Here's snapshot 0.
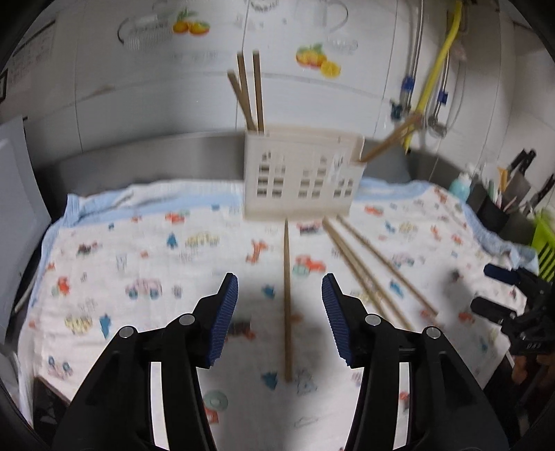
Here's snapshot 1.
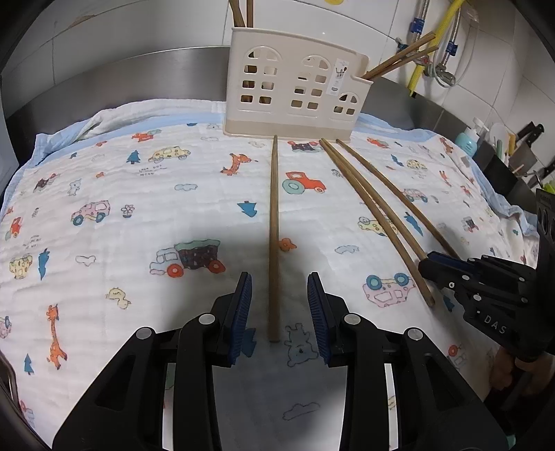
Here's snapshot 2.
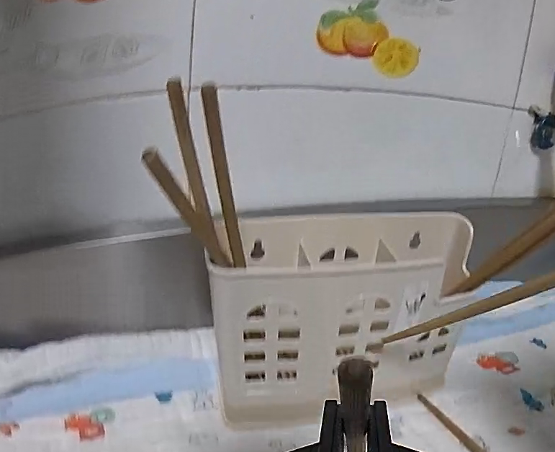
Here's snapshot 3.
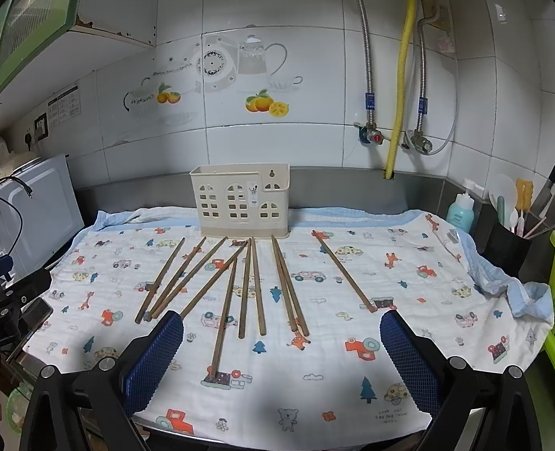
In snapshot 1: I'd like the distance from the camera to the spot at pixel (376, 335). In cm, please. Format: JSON {"result_cm": 6.5}
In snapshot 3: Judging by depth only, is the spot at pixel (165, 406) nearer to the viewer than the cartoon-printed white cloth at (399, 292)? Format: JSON {"result": true}
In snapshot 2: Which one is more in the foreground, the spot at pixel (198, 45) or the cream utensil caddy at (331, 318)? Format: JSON {"result": "cream utensil caddy at (331, 318)"}
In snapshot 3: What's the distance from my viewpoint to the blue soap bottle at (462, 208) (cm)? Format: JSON {"result_cm": 43.2}
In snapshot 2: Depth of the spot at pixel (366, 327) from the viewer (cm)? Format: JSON {"result_cm": 28.4}
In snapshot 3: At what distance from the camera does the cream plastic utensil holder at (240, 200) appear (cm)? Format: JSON {"result_cm": 46.6}
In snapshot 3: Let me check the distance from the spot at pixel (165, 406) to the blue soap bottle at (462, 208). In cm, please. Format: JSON {"result_cm": 64.0}
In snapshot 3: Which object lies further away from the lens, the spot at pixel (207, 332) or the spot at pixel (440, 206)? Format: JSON {"result": "spot at pixel (440, 206)"}
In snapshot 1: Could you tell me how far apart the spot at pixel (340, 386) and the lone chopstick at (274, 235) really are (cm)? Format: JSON {"result_cm": 11.9}
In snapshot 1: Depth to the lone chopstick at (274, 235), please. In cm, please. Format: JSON {"result_cm": 16.4}
